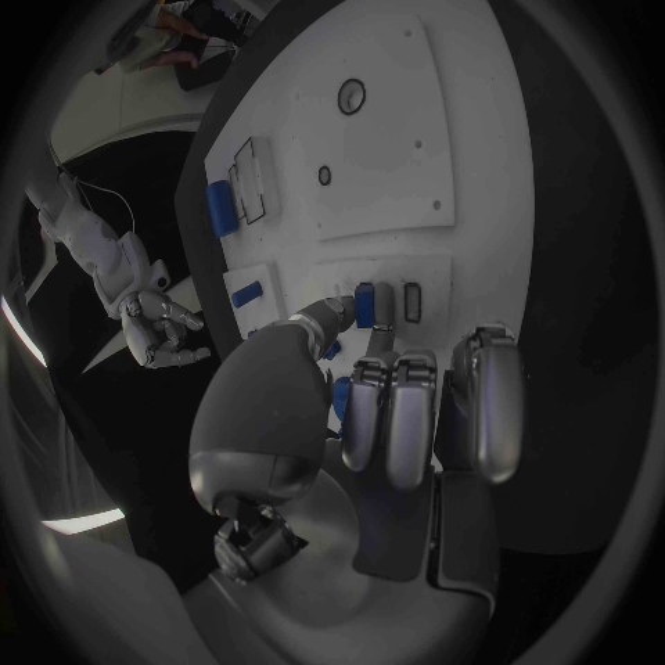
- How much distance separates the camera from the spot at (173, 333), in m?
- The spot at (173, 333) sits about 0.243 m away.
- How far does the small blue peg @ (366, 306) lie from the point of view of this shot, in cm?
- Depth: 13.1 cm.
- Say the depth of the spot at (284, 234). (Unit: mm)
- About 183 mm from the camera.
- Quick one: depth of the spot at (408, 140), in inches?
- The depth is 3.2 in.
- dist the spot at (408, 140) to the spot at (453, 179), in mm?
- Looks like 32 mm.
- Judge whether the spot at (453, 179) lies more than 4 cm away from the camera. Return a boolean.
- true
